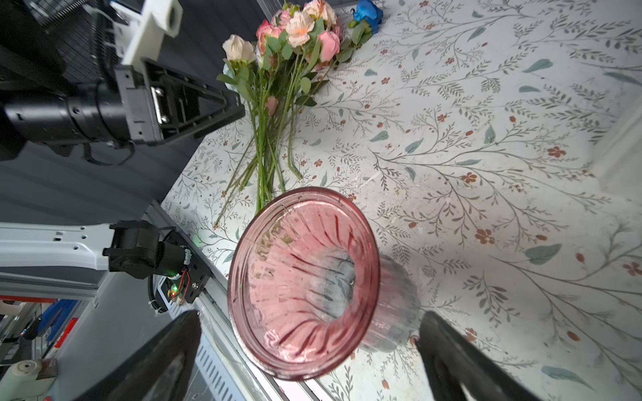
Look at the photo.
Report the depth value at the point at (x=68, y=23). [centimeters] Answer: roughly 47.7 cm
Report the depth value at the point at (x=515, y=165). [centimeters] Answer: roughly 28.2 cm
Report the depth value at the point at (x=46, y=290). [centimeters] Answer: roughly 57.6 cm
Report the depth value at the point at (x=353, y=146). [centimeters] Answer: roughly 41.5 cm
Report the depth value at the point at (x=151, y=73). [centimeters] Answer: roughly 19.0 cm
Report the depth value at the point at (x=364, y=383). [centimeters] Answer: roughly 26.9 cm
